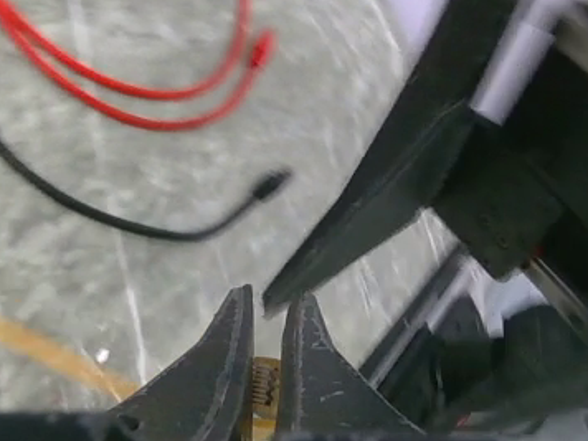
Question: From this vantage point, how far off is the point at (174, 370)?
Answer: Depth: 9.5 cm.

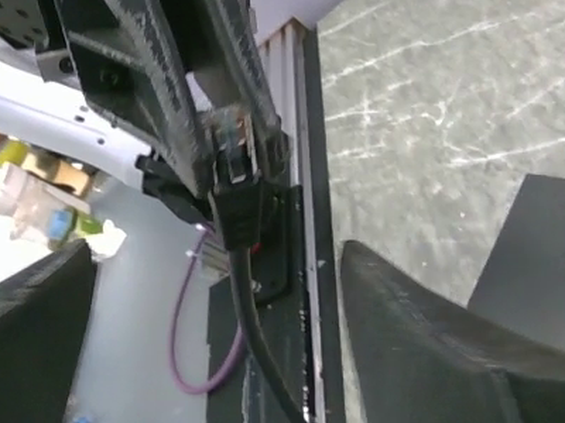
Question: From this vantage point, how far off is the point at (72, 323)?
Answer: Depth: 12.1 cm.

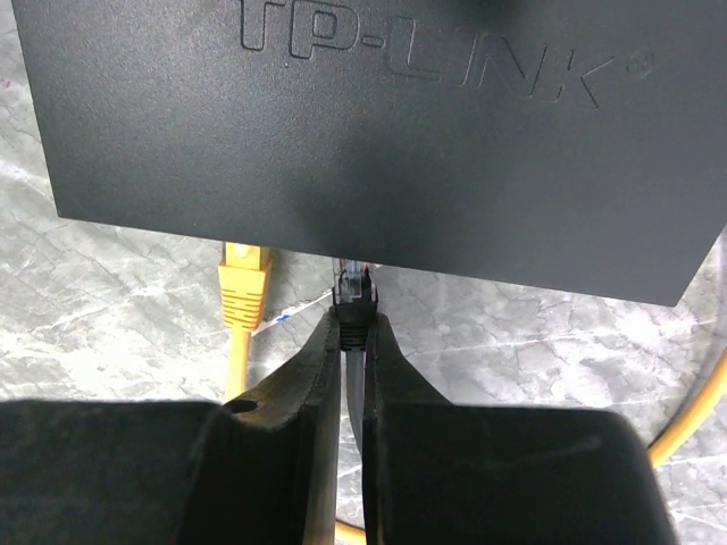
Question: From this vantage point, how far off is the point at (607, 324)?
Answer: Depth: 15.1 cm.

